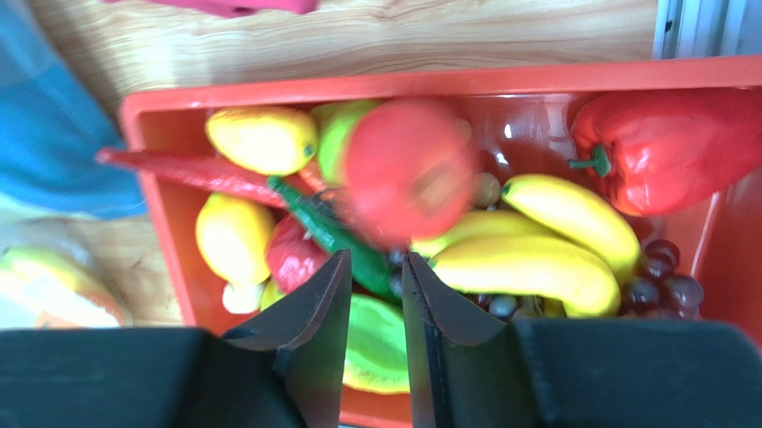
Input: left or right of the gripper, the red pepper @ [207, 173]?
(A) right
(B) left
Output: (B)
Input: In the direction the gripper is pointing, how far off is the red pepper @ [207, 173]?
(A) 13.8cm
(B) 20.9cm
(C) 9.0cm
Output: (A)
